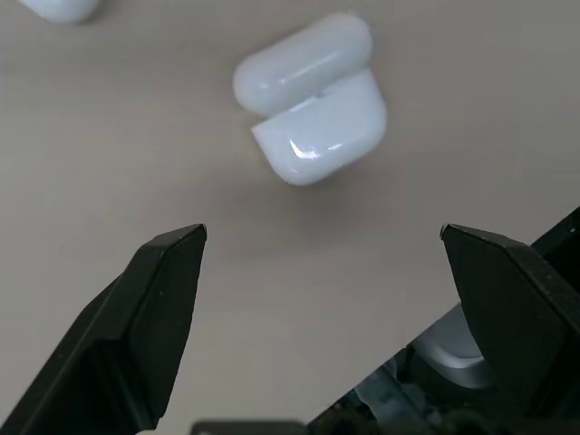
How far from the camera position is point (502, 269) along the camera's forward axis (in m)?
0.076

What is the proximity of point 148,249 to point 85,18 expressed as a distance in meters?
0.092

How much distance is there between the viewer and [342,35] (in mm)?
116

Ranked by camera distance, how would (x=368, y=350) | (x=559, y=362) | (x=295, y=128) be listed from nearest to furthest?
(x=559, y=362), (x=295, y=128), (x=368, y=350)

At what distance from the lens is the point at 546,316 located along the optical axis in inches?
2.47

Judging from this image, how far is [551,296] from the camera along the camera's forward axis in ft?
0.208

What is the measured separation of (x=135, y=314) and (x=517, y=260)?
2.94 inches

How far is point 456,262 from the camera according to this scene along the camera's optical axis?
0.097 meters

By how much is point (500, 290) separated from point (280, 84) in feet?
0.279

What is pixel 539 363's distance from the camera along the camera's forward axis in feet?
0.210

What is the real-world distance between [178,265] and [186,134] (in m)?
0.073

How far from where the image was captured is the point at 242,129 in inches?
5.46

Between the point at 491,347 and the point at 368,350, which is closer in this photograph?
the point at 491,347

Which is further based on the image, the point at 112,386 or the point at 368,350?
the point at 368,350

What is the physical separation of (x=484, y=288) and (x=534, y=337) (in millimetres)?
18

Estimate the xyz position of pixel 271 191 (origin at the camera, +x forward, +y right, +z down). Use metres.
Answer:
(0.144, -0.008, -0.011)

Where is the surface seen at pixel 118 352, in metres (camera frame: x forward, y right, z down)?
(0.059, -0.029, 0.022)

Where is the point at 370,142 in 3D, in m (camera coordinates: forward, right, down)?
(0.129, 0.028, -0.028)

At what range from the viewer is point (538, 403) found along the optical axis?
65mm

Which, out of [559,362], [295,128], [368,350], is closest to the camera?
[559,362]

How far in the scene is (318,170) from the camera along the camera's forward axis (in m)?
0.127

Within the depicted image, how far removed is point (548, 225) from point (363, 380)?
124 millimetres

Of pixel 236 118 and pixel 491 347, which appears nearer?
pixel 491 347
